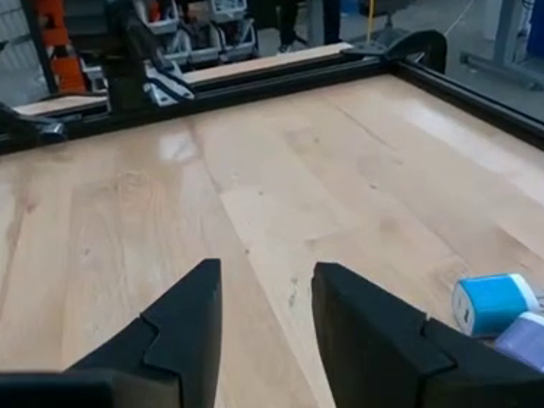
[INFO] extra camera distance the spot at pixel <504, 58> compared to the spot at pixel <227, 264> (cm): 267.6
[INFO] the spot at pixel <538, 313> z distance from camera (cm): 27.1
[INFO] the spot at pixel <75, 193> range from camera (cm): 45.9
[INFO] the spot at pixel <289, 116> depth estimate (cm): 58.4
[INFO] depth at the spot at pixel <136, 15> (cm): 52.9
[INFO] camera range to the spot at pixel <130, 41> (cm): 53.7
